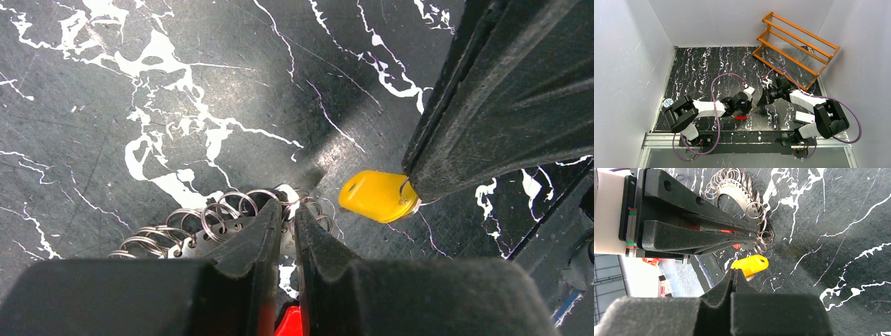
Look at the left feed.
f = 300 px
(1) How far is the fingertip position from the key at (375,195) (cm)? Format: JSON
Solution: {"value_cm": 4.5}
